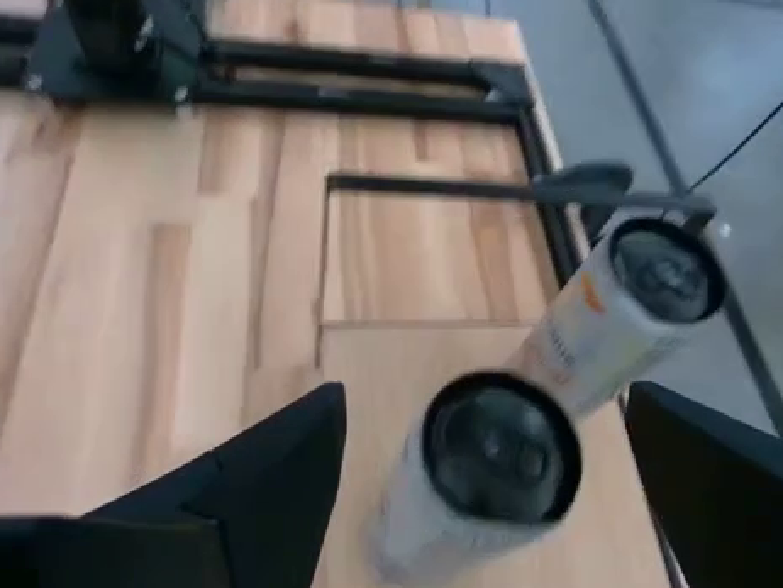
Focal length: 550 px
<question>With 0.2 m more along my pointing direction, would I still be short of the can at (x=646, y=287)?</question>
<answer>No</answer>
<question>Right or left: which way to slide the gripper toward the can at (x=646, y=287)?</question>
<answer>Right</answer>
